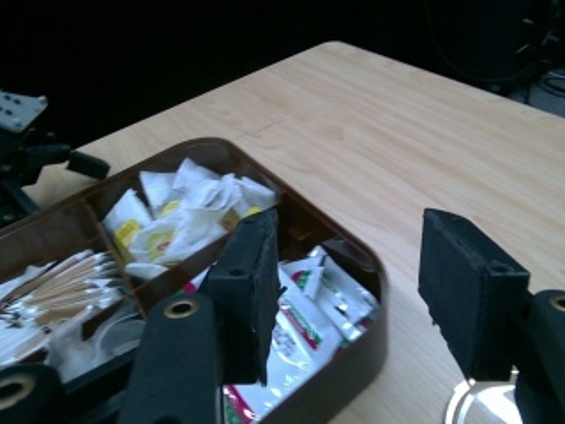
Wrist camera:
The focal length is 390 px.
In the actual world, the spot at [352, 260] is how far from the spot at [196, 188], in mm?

147 millimeters

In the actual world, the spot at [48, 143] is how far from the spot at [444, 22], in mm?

1405 millimeters

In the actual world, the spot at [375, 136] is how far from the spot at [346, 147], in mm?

35 millimeters

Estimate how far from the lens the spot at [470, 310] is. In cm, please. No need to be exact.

7 centimeters

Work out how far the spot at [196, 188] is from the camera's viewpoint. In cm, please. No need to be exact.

32 centimeters

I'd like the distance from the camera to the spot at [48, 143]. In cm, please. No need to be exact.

42 centimeters

